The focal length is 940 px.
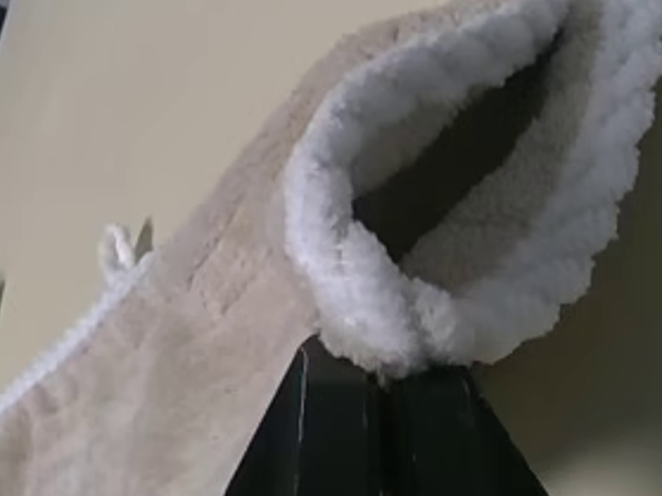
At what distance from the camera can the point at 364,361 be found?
0.370ft

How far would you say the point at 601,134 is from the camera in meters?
0.133

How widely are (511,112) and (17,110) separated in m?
0.719

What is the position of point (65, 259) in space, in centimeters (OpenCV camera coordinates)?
(-13.3, 0.6, 46.0)

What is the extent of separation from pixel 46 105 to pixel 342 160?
59.2cm

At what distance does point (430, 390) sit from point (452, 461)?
0.53 inches

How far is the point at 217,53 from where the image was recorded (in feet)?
1.158

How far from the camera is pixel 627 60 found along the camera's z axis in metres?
0.135

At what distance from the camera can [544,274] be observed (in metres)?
0.127

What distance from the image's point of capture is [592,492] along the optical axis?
133 millimetres

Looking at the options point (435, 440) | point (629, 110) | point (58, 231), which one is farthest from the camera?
point (58, 231)

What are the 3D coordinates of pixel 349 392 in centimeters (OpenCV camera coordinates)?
(0.2, 1.7, 10.6)

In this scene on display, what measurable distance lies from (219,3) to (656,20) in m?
0.261

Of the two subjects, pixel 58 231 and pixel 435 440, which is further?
pixel 58 231

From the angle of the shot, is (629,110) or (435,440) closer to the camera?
(435,440)

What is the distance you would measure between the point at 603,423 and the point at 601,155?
3.8 cm

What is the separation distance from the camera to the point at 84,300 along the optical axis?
40.3cm

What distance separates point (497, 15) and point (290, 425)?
7.1 centimetres

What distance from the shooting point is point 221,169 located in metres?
0.308

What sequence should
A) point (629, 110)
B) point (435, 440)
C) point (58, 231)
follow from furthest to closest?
1. point (58, 231)
2. point (629, 110)
3. point (435, 440)

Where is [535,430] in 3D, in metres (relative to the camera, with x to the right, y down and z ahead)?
(0.032, 0.029, 0.147)

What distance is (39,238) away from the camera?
20.97 inches
